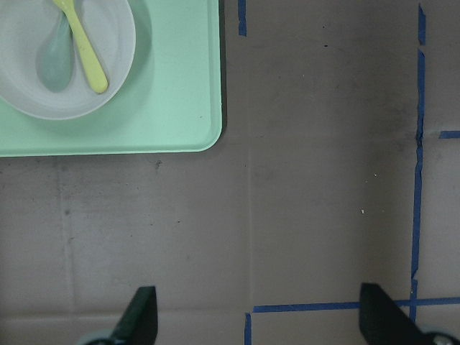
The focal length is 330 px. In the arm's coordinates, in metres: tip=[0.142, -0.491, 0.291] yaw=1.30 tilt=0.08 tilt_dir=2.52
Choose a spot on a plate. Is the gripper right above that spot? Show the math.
Plate: at (29, 21)
Going straight down, the gripper lands at: (235, 206)
Gap right in the image ≈ -0.257 m
Gap up in the image ≈ 0.244 m
Image right, in the arm's axes = (cos(yaw), sin(yaw)) = (cos(1.30), sin(1.30)) = (0.267, 0.964)
Image up, in the arm's axes = (-sin(yaw), cos(yaw)) = (-0.964, 0.267)
Move = gap right · image right + gap up · image up = -0.257 · (0.267, 0.964) + 0.244 · (-0.964, 0.267) = (-0.304, -0.183) m
Goal = tip + move = (0.142, -0.491) + (-0.304, -0.183) = (-0.162, -0.674) m
Distance to move = √((-0.304)² + (-0.183)²) = 0.355 m
Lined up (within 0.02 m)? 0.355 ≥ 0.02, so no
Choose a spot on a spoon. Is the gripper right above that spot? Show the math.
Spoon: at (54, 57)
Going straight down, the gripper lands at: (235, 206)
Gap right in the image ≈ -0.228 m
Gap up in the image ≈ 0.199 m
Image right, in the arm's axes = (cos(yaw), sin(yaw)) = (cos(1.30), sin(1.30)) = (0.267, 0.964)
Image up, in the arm's axes = (-sin(yaw), cos(yaw)) = (-0.964, 0.267)
Move = gap right · image right + gap up · image up = -0.228 · (0.267, 0.964) + 0.199 · (-0.964, 0.267) = (-0.253, -0.167) m
Goal = tip + move = (0.142, -0.491) + (-0.253, -0.167) = (-0.111, -0.658) m
Distance to move = √((-0.253)² + (-0.167)²) = 0.303 m
Lined up (within 0.02 m)? 0.303 ≥ 0.02, so no
